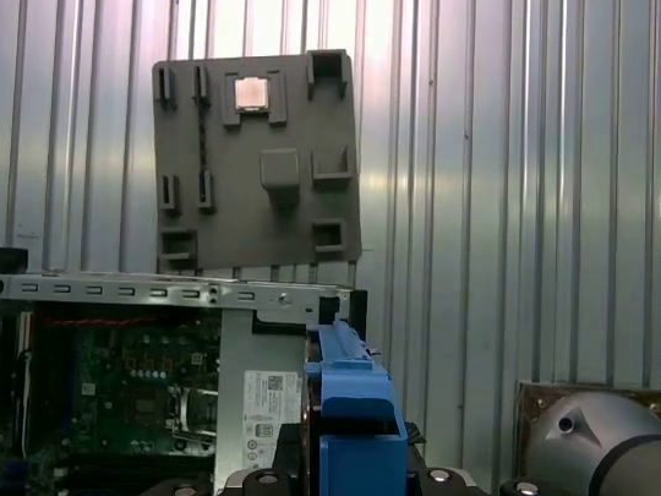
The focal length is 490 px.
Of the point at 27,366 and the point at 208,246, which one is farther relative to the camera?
the point at 208,246

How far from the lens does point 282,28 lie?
52.1 centimetres

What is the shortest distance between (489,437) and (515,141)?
1.035 ft

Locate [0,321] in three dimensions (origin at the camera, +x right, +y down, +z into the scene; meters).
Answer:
(-0.329, 0.073, 0.467)

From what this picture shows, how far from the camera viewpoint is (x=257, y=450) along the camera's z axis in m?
0.338

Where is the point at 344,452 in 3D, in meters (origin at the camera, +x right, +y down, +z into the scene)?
(0.003, 0.050, 0.116)

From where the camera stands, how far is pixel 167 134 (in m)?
0.498

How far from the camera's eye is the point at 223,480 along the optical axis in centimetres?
33.7

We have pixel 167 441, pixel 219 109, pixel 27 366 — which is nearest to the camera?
pixel 27 366

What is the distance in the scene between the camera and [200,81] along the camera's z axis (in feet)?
1.585

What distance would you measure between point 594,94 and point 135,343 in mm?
551

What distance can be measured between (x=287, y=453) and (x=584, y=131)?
0.522 meters

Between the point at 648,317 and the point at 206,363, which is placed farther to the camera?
the point at 648,317

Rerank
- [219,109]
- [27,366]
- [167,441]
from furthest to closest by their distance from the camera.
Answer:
[219,109] → [167,441] → [27,366]

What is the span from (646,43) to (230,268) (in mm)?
514

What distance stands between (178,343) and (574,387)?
1.347 ft

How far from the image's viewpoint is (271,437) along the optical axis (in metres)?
0.340

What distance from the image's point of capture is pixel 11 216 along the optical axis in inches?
19.35

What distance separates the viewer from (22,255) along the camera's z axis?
0.363m

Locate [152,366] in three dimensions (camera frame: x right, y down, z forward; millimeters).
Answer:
(-176, 117, 469)

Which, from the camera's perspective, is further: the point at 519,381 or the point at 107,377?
the point at 519,381

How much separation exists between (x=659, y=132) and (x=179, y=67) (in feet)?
1.704

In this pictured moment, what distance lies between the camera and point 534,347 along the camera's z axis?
1.690 feet
